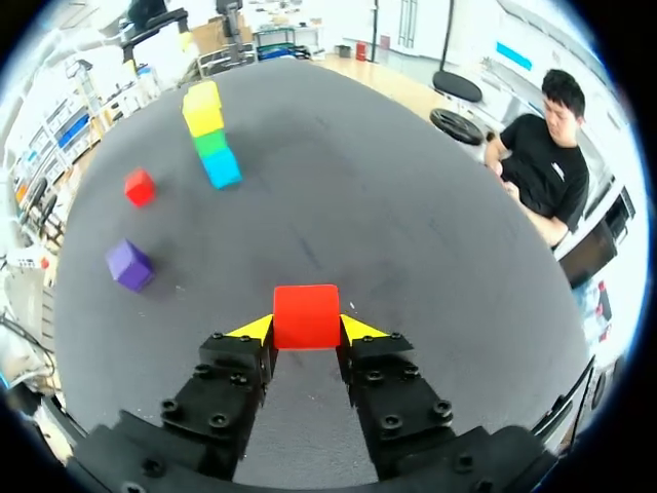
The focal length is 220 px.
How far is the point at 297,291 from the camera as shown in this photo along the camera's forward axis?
0.342 ft

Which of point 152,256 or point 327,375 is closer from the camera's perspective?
point 327,375

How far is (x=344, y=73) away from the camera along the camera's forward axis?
2550 mm

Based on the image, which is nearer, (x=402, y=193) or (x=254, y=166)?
(x=402, y=193)

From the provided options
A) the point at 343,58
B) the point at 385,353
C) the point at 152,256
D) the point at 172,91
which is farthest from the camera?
the point at 343,58

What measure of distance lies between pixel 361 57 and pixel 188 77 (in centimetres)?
320.9

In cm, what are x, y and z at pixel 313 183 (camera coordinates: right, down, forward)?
(-0.2, -5.5, 20.9)

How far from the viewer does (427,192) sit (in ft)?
0.671

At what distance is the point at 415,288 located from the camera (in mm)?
153

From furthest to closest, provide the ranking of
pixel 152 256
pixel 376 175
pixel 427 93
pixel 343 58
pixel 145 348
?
1. pixel 343 58
2. pixel 427 93
3. pixel 376 175
4. pixel 152 256
5. pixel 145 348

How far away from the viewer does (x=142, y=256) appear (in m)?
0.155

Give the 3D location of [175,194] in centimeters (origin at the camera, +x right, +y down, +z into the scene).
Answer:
(-16.2, -5.2, 21.0)

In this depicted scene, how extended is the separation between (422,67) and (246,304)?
13.653ft

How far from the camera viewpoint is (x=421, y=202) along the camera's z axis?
19.7 cm

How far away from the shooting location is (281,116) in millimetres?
290

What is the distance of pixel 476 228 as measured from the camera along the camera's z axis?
181 mm

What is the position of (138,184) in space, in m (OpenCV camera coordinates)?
(-0.204, -0.063, 0.182)

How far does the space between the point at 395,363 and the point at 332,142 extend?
0.806 feet

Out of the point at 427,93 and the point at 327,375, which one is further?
the point at 427,93

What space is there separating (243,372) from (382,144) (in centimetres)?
27.3

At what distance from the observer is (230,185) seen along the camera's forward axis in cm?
21.2

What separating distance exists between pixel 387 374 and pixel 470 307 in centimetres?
13.0

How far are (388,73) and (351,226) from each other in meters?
3.936
